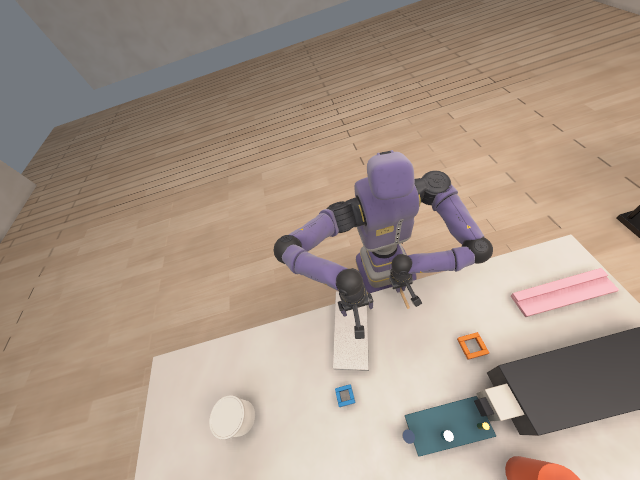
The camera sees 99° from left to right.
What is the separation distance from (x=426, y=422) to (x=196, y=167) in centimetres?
326.5

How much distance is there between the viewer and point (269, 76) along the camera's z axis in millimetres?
4144

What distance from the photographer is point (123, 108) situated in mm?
4676

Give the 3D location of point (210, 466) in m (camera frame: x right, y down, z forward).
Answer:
(-0.344, 0.711, 0.856)

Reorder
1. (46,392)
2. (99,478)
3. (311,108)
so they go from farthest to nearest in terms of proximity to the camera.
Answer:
(311,108) → (46,392) → (99,478)

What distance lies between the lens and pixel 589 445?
0.704m

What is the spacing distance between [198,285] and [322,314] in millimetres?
1528

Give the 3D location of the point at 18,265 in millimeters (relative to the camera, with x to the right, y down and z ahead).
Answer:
(-3166, 268, 2863)

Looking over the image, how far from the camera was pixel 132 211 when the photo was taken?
296.7 cm

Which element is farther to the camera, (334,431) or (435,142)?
(435,142)

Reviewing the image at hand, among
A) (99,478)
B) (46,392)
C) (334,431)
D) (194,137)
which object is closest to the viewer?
(334,431)

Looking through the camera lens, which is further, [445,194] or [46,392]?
[46,392]

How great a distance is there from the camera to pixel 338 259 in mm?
2068

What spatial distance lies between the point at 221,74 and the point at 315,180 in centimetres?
337.9

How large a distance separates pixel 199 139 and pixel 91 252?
1.790 metres

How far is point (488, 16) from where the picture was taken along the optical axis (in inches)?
146.57

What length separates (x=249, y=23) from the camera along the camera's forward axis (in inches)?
207.12

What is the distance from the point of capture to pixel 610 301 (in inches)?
34.43

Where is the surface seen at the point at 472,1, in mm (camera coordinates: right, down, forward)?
(2290, -3582, 4096)

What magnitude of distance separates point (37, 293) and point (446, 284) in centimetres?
350.6

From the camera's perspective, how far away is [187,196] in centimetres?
290.7

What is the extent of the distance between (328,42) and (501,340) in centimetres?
497.5

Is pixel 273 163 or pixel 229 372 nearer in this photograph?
pixel 229 372
